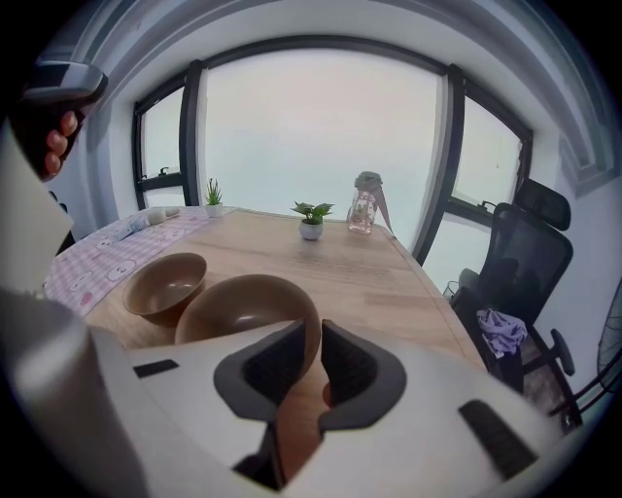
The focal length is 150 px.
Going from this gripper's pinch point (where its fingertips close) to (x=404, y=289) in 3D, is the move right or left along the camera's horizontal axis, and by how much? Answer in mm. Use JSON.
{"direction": "right", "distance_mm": 165}

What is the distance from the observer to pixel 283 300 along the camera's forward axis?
0.144m

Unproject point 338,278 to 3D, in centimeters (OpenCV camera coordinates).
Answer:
(4.1, 5.2, 24.5)

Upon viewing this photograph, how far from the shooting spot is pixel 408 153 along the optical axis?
2.204 feet

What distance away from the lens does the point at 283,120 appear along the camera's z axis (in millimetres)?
673

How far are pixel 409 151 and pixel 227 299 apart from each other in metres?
1.033

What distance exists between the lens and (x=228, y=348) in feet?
0.192

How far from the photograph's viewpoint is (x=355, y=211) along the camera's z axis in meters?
0.442

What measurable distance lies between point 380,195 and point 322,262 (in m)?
0.263

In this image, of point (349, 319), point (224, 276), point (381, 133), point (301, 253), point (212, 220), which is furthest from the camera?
point (381, 133)

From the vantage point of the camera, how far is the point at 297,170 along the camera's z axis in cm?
79.9

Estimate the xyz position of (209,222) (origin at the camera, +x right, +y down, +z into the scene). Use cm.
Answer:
(-36.4, -8.9, 43.6)

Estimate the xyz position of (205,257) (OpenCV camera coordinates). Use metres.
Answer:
(-0.226, 0.019, 0.260)

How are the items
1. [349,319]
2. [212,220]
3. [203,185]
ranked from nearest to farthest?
[349,319] → [212,220] → [203,185]

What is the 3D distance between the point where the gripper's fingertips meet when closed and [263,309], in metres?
0.066

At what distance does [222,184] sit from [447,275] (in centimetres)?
186.4

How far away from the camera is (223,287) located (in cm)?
13.3

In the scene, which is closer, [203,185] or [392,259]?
[392,259]

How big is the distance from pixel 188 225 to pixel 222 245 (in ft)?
0.793

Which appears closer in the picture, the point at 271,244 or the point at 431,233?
the point at 271,244

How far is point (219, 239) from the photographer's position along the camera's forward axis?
0.333m

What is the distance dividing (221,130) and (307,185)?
0.717 metres

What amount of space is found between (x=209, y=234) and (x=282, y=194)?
60.8 centimetres

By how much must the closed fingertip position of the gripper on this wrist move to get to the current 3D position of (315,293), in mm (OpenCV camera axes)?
(8, 14, 104)

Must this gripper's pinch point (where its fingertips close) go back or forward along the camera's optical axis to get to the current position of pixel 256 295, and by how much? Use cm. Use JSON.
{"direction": "forward", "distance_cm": 4.1}

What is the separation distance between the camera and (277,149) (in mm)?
753

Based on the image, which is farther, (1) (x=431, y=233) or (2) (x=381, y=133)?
(1) (x=431, y=233)
